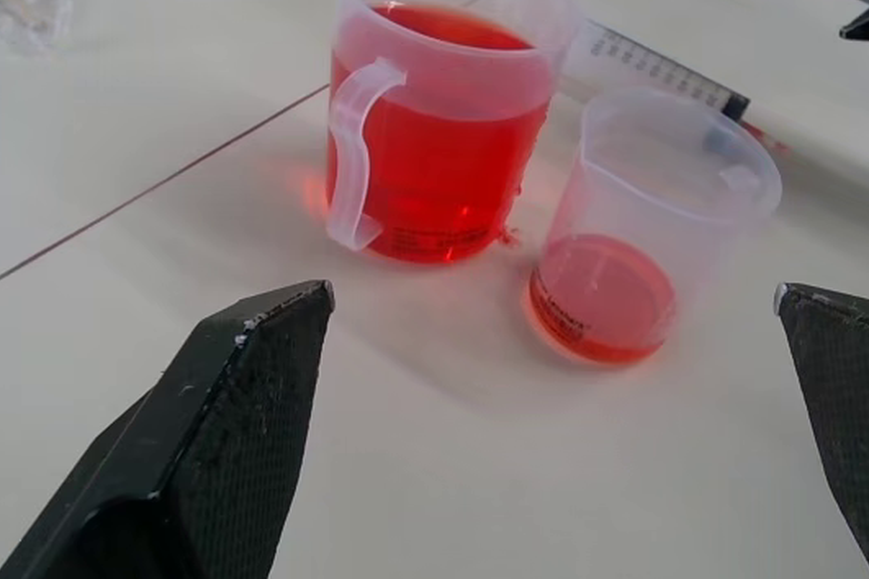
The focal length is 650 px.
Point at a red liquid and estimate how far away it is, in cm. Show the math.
Location: (603, 298)
Edges: (538, 267), (667, 331)
Apparent size = √((667 - 538)² + (331 - 267)²) = 144 px
Actual size ≈ 5.6 cm
Depth = focal length × actual size / apparent size = 650 × 5.6 / 144 = 25.3 cm
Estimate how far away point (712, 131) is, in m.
0.242
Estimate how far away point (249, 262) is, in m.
0.251
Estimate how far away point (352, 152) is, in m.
0.204
